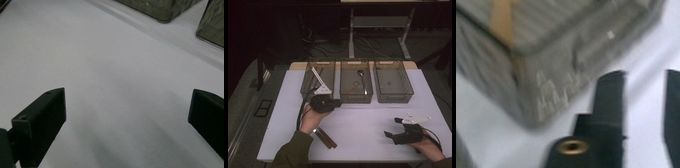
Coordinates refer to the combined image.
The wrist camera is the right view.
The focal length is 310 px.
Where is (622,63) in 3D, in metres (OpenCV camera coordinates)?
(0.042, -0.016, 0.234)

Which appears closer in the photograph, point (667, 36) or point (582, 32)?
point (582, 32)

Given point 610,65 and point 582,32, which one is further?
point 610,65

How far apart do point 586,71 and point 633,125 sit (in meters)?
0.05

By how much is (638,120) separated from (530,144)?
0.07 metres

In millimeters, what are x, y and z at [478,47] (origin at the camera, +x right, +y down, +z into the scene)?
(-44, -18, 164)

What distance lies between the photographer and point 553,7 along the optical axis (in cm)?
26.8

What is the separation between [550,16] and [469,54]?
96mm

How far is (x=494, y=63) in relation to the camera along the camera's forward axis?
164 mm

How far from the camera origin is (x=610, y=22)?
183mm

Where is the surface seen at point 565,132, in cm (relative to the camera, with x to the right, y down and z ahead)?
(-0.1, 3.0, 20.2)

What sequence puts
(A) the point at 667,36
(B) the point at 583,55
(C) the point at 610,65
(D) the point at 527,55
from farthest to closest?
(A) the point at 667,36 > (C) the point at 610,65 > (B) the point at 583,55 > (D) the point at 527,55

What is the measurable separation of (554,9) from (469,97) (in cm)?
10.3

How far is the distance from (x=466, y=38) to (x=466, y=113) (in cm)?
6.0

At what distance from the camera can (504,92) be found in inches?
7.26

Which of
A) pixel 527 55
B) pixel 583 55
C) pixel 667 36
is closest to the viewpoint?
pixel 527 55

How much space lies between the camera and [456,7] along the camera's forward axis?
154 millimetres

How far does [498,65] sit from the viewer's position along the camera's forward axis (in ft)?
0.53

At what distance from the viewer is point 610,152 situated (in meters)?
0.08

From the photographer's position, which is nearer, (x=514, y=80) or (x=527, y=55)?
(x=527, y=55)

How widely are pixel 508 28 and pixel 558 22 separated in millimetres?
38

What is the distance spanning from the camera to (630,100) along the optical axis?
0.21 metres

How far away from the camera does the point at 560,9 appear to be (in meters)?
0.27
